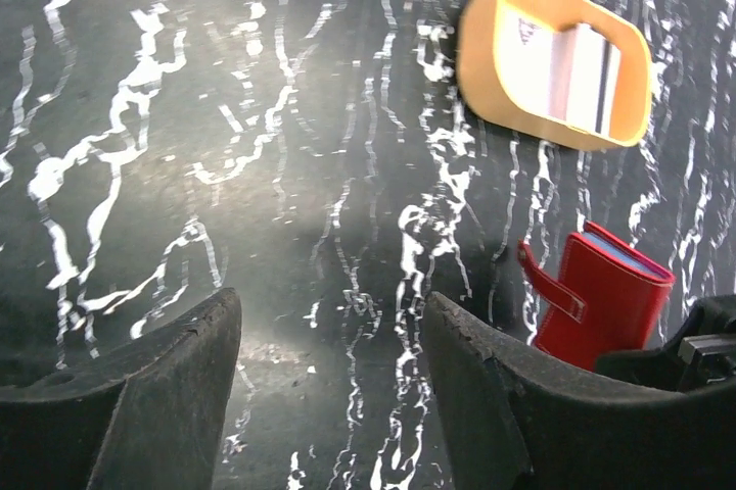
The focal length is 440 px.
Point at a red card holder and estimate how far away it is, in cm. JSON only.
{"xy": [605, 296], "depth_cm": 27.2}
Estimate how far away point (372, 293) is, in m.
0.30
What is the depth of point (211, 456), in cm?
11.7
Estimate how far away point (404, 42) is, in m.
0.31
